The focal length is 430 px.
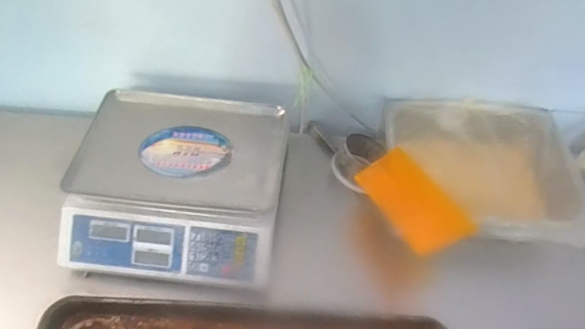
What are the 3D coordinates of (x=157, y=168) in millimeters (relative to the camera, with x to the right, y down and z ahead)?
(-224, 7, 717)

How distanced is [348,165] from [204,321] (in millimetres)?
365

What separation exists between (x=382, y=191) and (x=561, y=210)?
318 mm

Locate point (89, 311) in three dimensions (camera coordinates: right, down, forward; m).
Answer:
(-0.312, 0.226, 0.665)

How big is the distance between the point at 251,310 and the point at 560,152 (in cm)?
62.4

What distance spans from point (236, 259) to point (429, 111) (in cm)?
43.5

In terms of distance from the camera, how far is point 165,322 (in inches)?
26.75

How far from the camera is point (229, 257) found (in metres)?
0.685

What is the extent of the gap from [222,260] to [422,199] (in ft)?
1.106

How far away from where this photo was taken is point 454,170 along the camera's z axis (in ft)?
2.473

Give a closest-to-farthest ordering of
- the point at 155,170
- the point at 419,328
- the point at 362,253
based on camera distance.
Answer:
the point at 419,328, the point at 155,170, the point at 362,253

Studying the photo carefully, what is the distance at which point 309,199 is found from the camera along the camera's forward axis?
89.9 cm

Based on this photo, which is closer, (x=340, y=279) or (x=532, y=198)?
(x=532, y=198)

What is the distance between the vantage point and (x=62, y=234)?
68.3 centimetres

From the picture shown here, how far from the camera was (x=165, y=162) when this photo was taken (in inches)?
28.41

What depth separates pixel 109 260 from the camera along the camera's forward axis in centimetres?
68.1

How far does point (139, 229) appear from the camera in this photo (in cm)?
68.6

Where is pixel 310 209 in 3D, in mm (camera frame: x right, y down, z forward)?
(38, 95, 901)

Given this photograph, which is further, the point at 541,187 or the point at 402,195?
the point at 541,187

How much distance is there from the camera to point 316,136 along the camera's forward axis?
2.898ft

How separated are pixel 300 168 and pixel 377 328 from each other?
35.9cm

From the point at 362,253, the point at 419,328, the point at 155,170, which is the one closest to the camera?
the point at 419,328

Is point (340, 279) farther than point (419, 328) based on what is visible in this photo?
Yes
